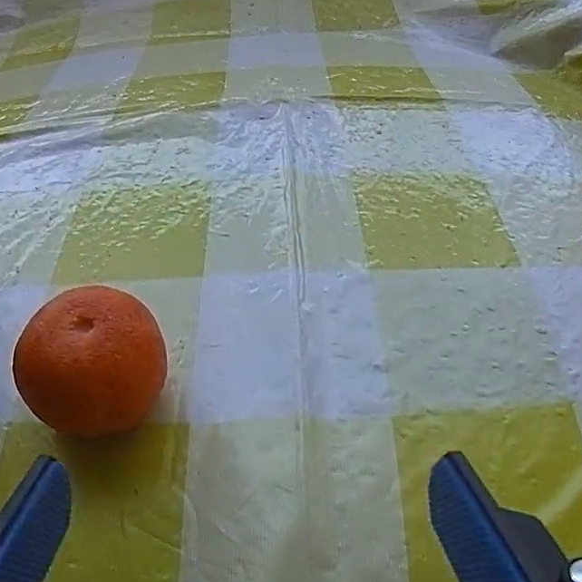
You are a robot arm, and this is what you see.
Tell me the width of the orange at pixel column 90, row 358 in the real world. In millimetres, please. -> 39
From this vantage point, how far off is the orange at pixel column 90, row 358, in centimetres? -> 13.3
